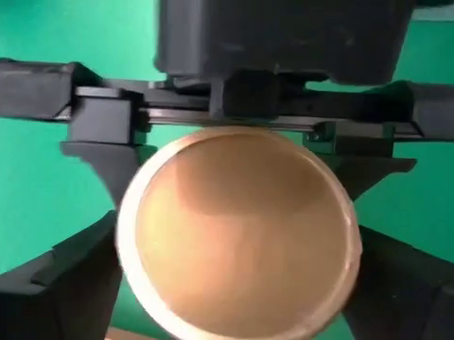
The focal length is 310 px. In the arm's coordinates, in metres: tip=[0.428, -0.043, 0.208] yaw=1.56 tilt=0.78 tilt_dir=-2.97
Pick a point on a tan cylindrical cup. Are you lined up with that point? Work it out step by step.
Tan cylindrical cup: at (237, 235)
Going straight down, the gripper lands at: (219, 226)
Error right in the image ≈ 0.007 m
Error up in the image ≈ -0.010 m
Image right, in the arm's axes = (cos(yaw), sin(yaw)) = (cos(1.56), sin(1.56)) = (0.011, 1.000)
Image up, in the arm's axes = (-sin(yaw), cos(yaw)) = (-1.000, 0.011)
Move = error right × image right + error up × image up = 0.007 × (0.011, 1.000) + (-0.010) × (-1.000, 0.011) = (0.010, 0.007) m
Target = tip + move = (0.428, -0.043) + (0.010, 0.007) = (0.438, -0.036) m
Length of the move = √(0.010² + 0.007²) = 0.012 m
Lined up (within 0.02 m)? 0.012 < 0.02, so yes
